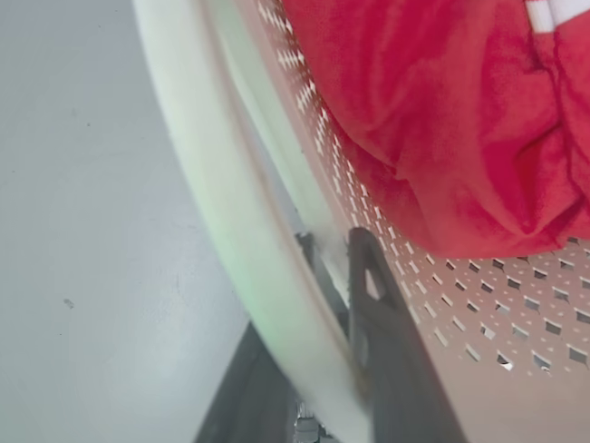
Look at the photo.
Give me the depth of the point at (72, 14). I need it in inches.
About 19 inches
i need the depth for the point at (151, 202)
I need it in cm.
About 53 centimeters
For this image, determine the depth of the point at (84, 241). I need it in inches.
About 22 inches
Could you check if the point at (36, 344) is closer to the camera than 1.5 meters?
Yes
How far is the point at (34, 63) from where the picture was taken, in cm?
About 49 centimeters
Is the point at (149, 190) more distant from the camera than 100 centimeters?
No
